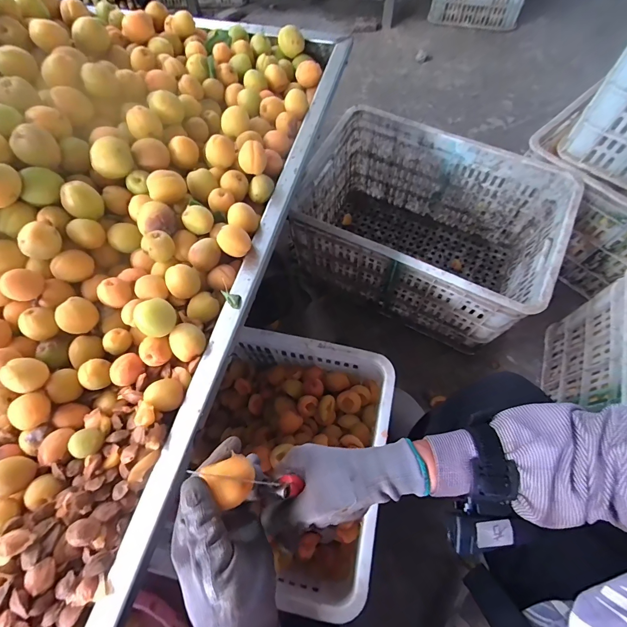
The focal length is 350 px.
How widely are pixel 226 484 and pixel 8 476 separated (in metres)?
0.235

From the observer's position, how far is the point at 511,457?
0.934 ft

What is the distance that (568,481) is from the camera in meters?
0.266

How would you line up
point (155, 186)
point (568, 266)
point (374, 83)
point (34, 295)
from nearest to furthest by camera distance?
point (34, 295) < point (155, 186) < point (568, 266) < point (374, 83)

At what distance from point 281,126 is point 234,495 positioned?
0.509 meters

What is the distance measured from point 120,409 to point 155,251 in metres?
0.178

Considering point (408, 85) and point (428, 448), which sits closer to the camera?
point (428, 448)

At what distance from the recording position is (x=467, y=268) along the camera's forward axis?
953mm

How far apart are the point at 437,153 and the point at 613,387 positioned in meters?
0.593

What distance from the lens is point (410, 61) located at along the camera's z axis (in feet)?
4.516

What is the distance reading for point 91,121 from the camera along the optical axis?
1.584ft

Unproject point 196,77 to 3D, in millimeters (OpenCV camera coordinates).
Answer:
(-188, -379, 553)

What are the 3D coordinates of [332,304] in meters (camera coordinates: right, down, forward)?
(0.053, -0.025, 0.926)

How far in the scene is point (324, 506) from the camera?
0.282m

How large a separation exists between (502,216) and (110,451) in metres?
0.925

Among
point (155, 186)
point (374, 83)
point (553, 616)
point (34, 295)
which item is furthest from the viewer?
point (374, 83)

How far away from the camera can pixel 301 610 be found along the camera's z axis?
438 mm

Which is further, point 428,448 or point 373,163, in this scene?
point 373,163

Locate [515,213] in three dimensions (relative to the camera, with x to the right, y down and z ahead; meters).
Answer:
(0.502, -0.248, 0.850)

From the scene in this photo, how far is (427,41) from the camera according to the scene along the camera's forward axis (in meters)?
1.382

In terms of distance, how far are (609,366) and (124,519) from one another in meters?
0.749

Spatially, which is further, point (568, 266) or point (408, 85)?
point (408, 85)

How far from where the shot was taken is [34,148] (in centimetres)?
40.6
